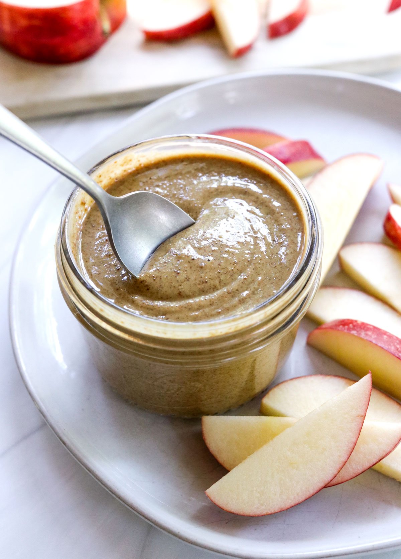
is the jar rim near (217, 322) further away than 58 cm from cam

No

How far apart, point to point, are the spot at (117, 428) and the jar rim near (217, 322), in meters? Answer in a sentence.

A straight line from the spot at (117, 428) to the jar rim near (217, 322) would be 0.058 m long.

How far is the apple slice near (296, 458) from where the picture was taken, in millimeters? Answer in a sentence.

The depth of the apple slice near (296, 458) is 257 mm.

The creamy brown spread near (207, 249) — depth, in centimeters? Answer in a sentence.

From where the picture was taken, the creamy brown spread near (207, 249) is about 27.4 cm away.

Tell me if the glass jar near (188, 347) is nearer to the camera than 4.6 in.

No

